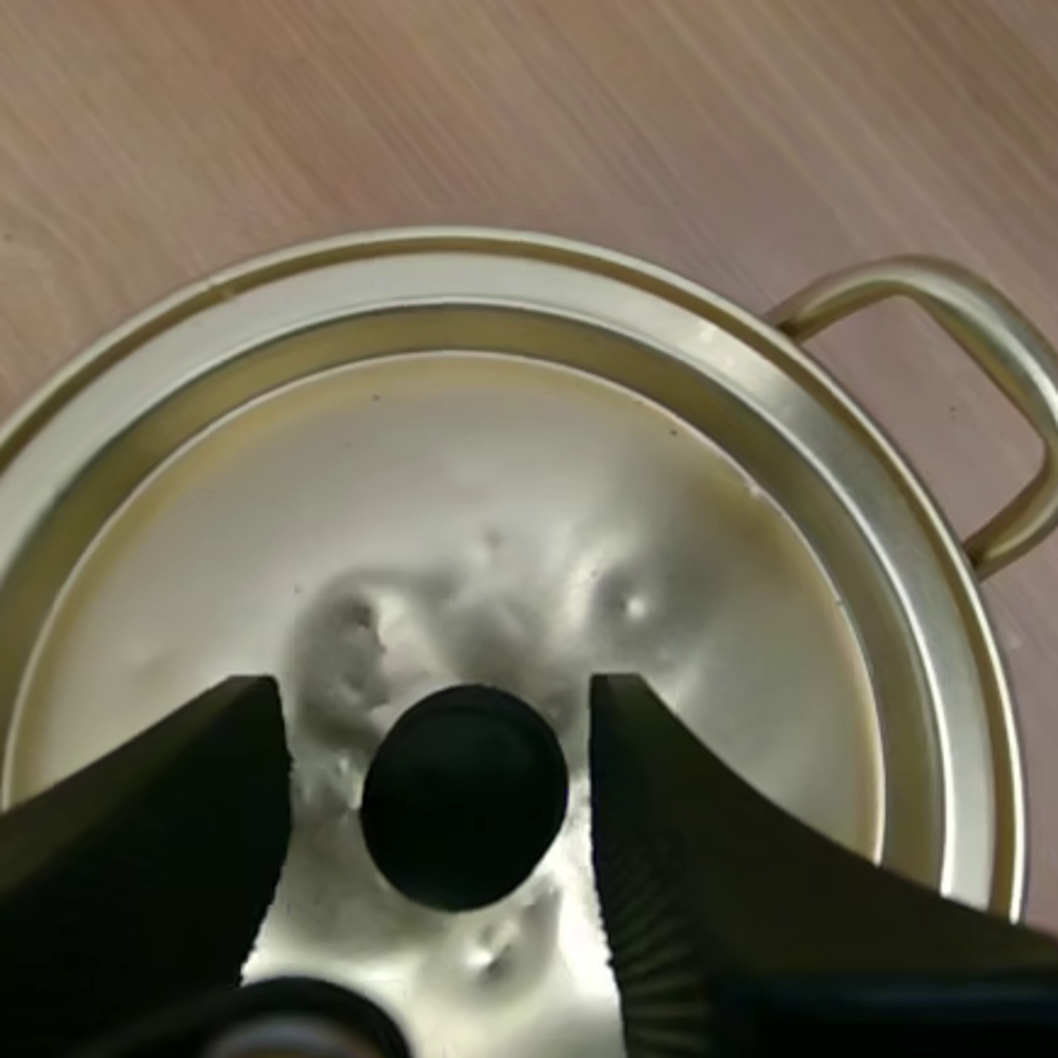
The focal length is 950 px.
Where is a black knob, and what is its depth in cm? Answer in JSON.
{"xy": [465, 796], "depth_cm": 11.8}
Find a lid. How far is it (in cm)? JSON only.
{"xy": [475, 480], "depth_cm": 15.3}
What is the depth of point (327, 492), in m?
0.15
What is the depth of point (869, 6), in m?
0.26
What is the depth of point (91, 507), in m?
0.15
